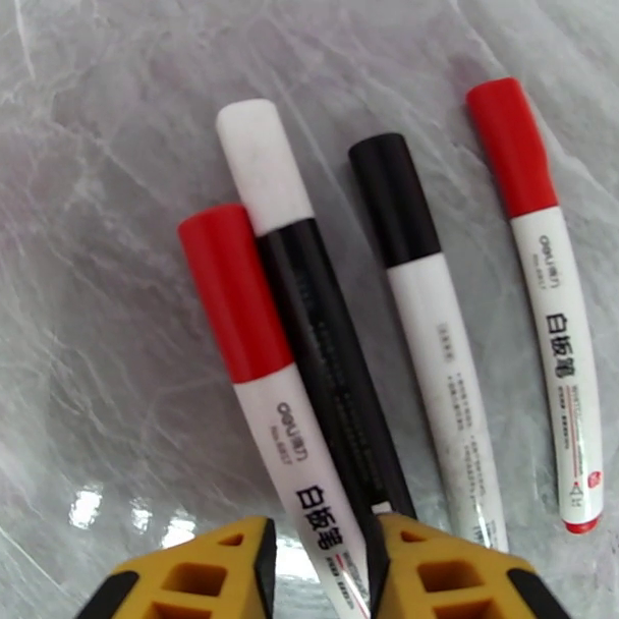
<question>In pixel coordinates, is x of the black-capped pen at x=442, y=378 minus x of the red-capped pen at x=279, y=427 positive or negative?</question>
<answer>positive</answer>
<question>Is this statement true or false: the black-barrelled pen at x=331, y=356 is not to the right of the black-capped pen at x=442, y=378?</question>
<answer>true</answer>
